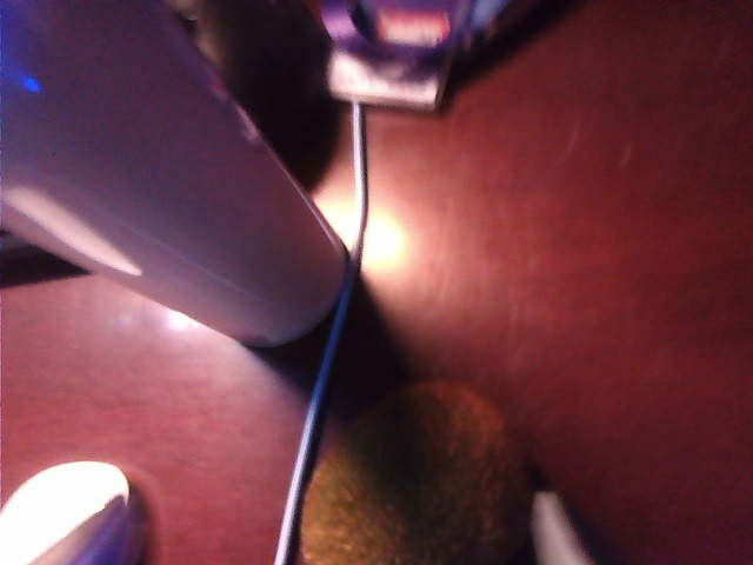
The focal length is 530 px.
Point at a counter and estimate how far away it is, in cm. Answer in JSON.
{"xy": [588, 237], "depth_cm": 20.4}
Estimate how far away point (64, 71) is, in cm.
9.5
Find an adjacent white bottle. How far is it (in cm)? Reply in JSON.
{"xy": [154, 178], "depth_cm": 12.3}
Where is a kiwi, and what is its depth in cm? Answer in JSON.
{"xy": [412, 477], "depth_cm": 14.3}
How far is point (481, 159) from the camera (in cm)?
22.8
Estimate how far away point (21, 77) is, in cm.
9.1
